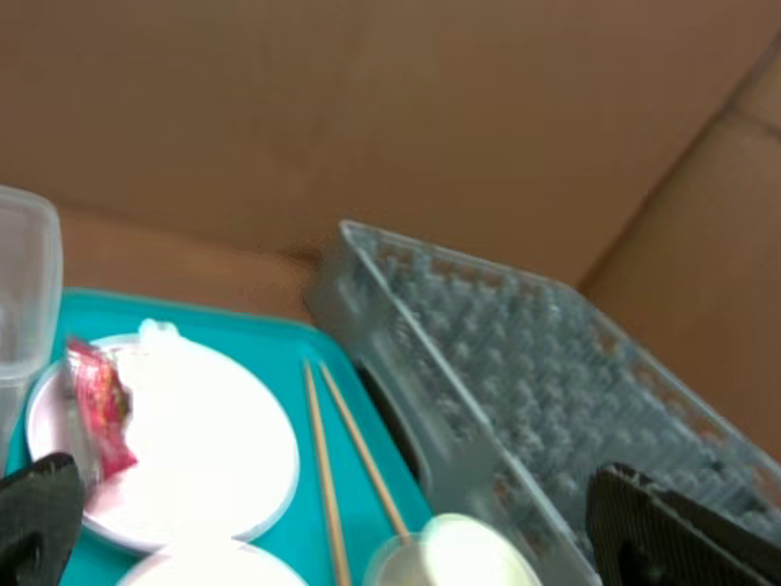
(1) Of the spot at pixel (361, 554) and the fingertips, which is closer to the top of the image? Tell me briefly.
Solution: The fingertips are closer to the top edge than the spot at pixel (361, 554).
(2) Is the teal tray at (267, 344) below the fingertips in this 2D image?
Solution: No.
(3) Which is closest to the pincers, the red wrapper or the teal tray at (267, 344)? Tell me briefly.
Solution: Looks like the red wrapper.
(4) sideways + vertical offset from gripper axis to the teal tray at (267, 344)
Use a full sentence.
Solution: It's 71 mm to the left and 210 mm down in the gripper's frame.
